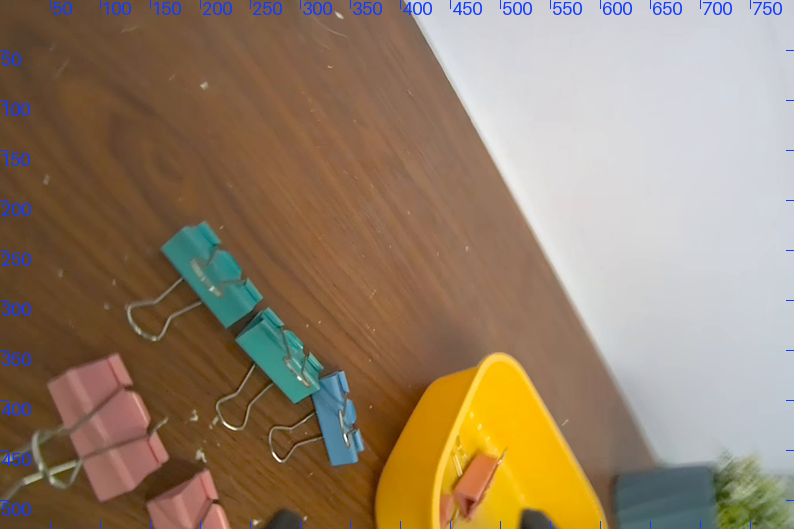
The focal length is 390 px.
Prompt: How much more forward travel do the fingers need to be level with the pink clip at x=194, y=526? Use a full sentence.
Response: Counting only the direction the gripper points, the pink clip at x=194, y=526 is ahead of the jaw tips by 5 cm.

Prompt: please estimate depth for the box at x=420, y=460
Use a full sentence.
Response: The box at x=420, y=460 lies at roughly 24 cm from the camera.

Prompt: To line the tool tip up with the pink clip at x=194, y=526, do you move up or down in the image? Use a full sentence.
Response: In the camera picture, the jaws need to travel toward the pink clip at x=194, y=526 by going down.

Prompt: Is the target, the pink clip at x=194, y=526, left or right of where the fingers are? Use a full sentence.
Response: Relative to the gripper, the pink clip at x=194, y=526 is on the left.

